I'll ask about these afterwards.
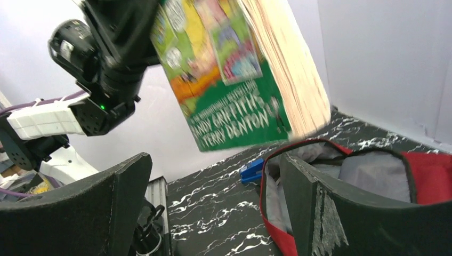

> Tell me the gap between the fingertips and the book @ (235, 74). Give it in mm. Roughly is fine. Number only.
57
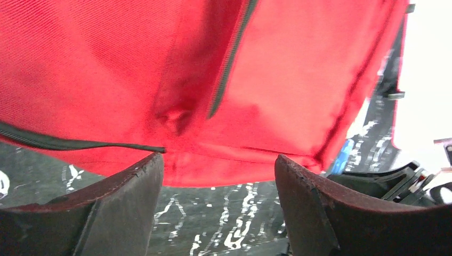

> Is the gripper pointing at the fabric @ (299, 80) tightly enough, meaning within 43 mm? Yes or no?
no
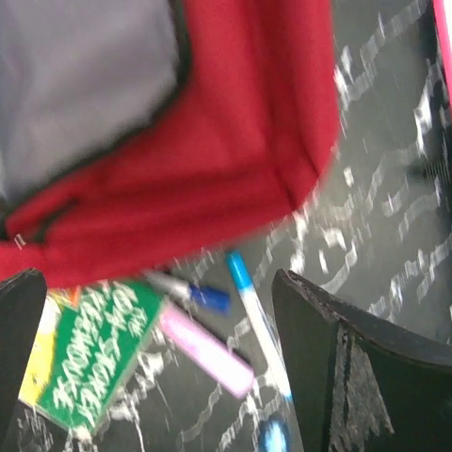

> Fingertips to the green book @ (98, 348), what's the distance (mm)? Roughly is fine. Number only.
183
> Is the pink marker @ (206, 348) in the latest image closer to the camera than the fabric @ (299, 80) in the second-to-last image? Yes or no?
no
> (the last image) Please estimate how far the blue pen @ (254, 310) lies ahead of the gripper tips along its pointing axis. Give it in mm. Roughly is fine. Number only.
74
